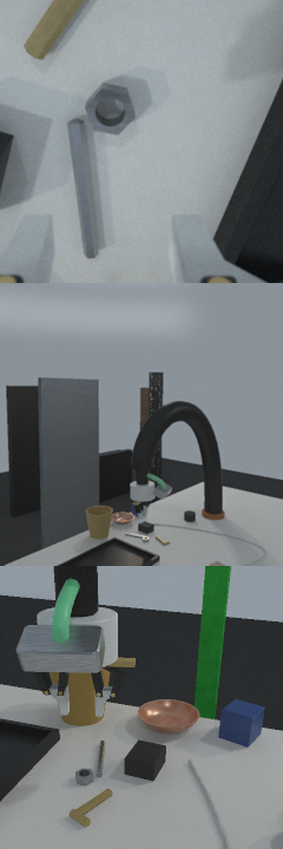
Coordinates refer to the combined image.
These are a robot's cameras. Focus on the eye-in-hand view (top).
which nearer the spot at (263,46) vs the spot at (129,205): The spot at (263,46).
the nut @ (110,123) z distance from camera: 6.6 inches.
distance between the spot at (37,194) and the nut @ (110,123): 2.1 inches.
straight-line distance the spot at (263,46) to the spot at (161,129): 2.2 inches.
3D dist the spot at (111,34) to the spot at (233,80): 2.2 inches.
